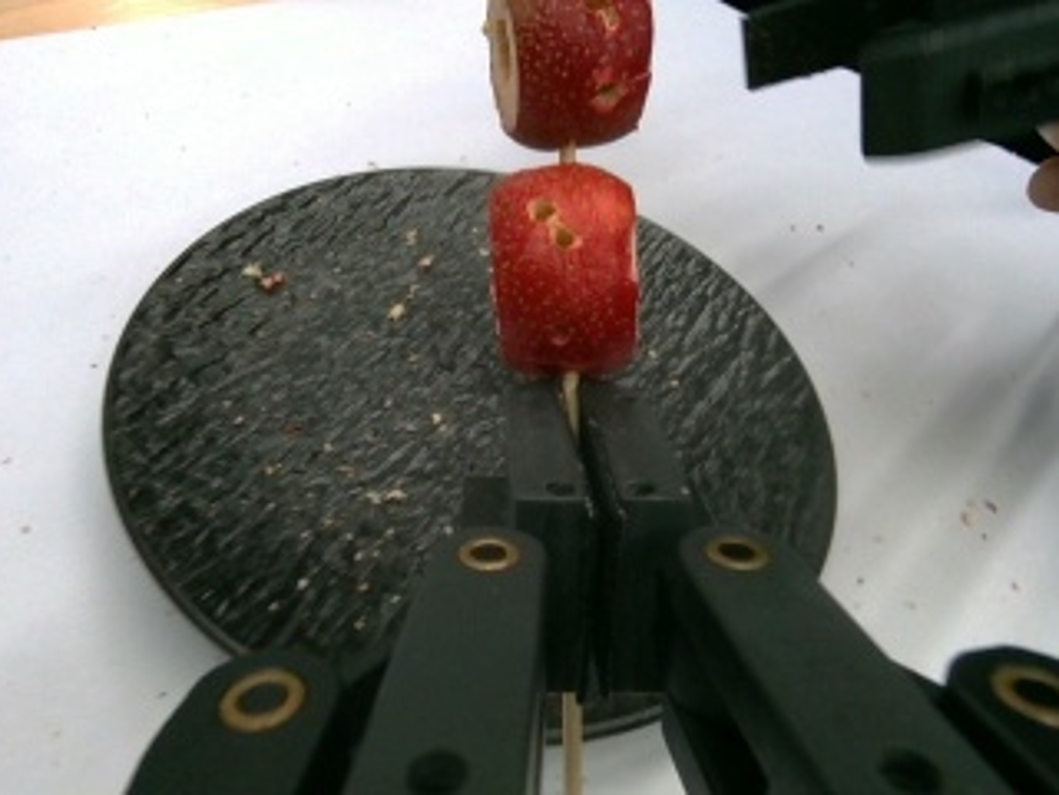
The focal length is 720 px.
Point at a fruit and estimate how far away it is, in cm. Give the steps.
Pixel: (570, 44)
Opposite edges: (491, 74), (650, 74)
Size in pixels = 650 - 491 = 159 px
Real size ≈ 2.1 cm
Distance = focal length * real size / size in pixels = 720 * 2.1 / 159 = 9.5 cm
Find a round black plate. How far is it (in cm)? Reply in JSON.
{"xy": [302, 395], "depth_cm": 20.9}
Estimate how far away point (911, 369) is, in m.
0.280
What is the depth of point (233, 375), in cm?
20.6
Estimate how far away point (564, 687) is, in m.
0.079
